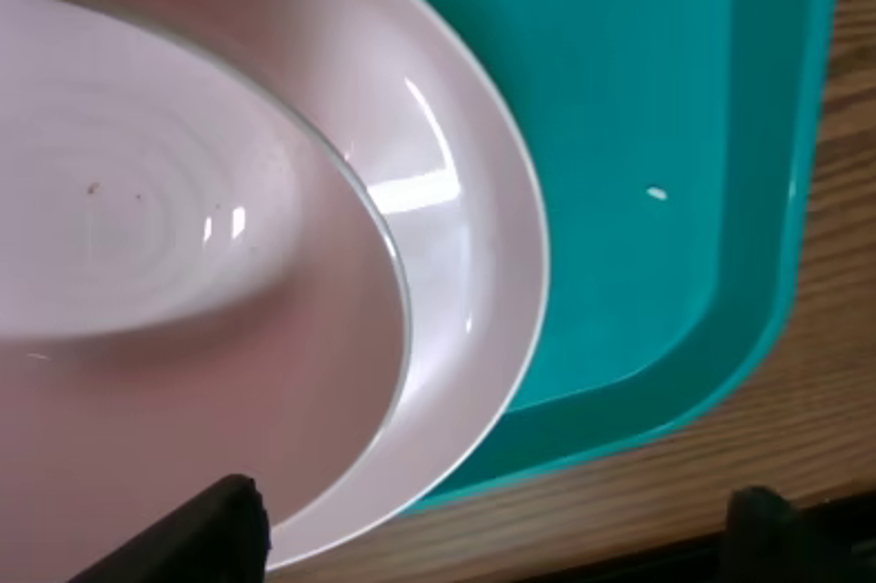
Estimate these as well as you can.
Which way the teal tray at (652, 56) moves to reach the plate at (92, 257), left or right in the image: left.
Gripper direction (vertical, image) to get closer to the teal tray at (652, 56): up.
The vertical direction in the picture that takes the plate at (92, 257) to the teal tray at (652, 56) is up.
